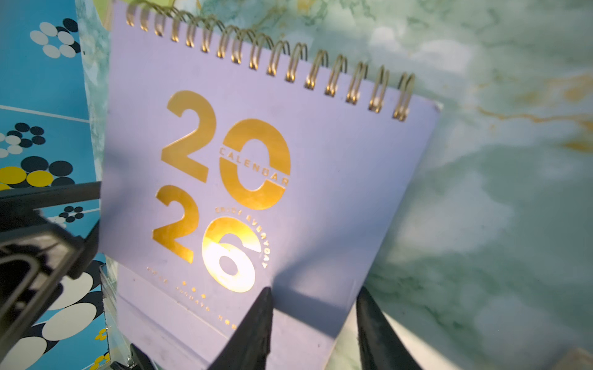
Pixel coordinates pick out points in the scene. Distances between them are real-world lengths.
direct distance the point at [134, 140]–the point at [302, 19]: 3.9 inches
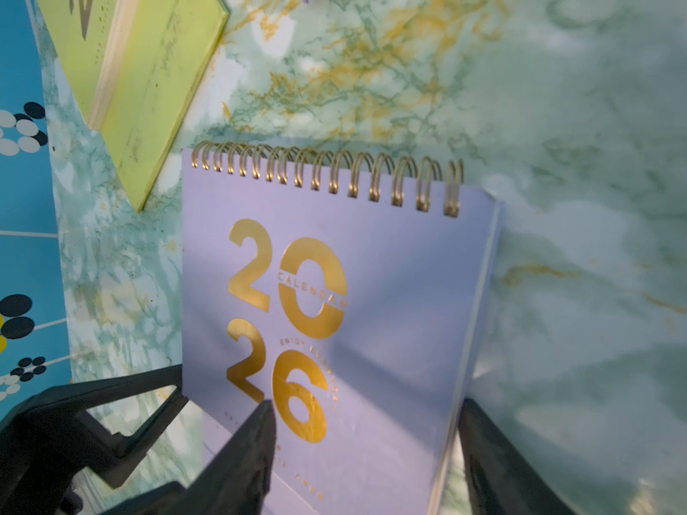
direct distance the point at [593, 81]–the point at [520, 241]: 1.6 inches
